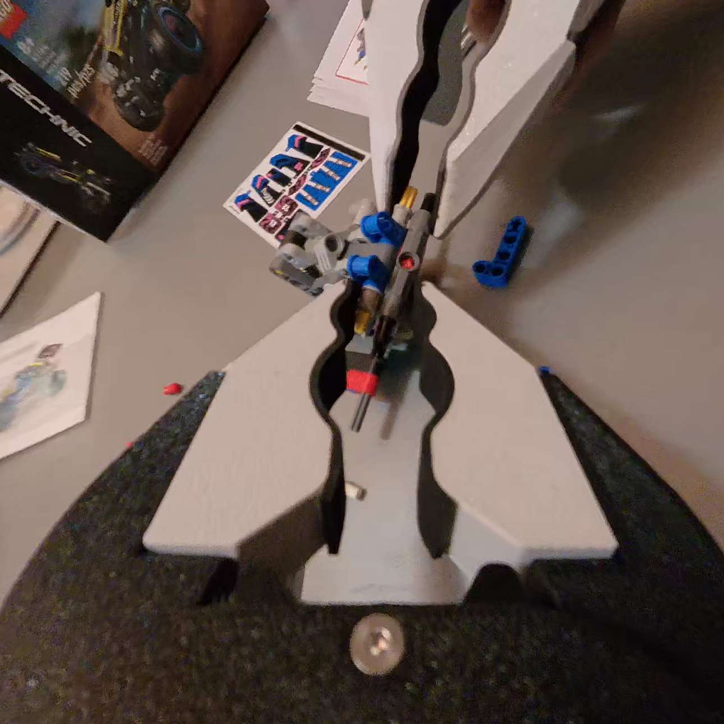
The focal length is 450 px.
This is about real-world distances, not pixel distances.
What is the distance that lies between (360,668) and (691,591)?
0.044 m

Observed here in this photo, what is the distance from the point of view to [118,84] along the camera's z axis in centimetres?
32.5

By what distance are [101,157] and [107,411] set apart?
0.628 ft

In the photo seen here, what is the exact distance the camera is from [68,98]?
307 millimetres

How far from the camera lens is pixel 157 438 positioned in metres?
0.083

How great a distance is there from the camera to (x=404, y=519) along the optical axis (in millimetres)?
176

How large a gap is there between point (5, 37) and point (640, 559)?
401 millimetres

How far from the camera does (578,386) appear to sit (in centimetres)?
16.3

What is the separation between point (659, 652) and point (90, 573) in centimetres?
7.2

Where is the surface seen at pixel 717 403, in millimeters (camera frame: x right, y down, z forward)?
(115, 13, 140)

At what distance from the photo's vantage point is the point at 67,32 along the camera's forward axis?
0.293 meters

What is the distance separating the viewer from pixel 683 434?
5.59 inches

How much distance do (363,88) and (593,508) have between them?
29.6 cm

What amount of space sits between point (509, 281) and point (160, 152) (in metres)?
0.314

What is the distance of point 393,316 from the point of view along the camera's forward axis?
0.455 ft

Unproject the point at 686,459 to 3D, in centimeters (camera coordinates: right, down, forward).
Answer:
(10.3, 3.0, 14.0)

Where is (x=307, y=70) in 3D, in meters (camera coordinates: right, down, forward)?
(-0.039, -0.222, 0.330)

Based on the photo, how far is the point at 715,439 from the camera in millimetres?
138
